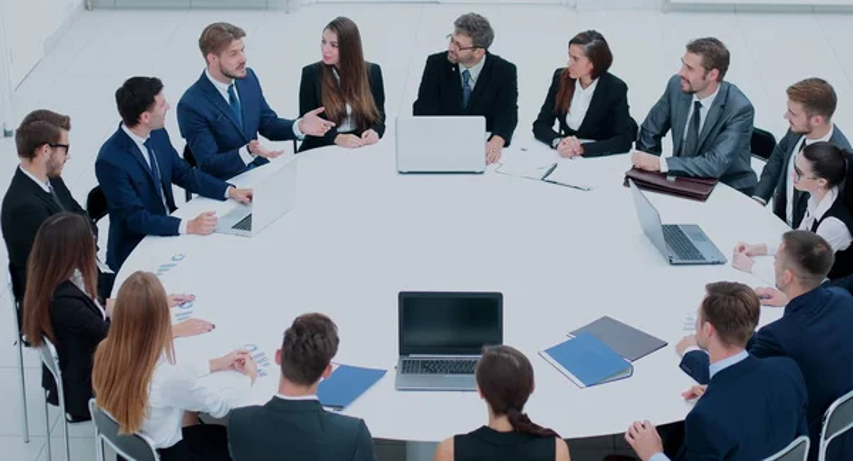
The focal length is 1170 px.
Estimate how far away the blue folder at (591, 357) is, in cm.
427.3
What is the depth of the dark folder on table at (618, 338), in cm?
443.4
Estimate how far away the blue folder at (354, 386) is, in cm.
412.9
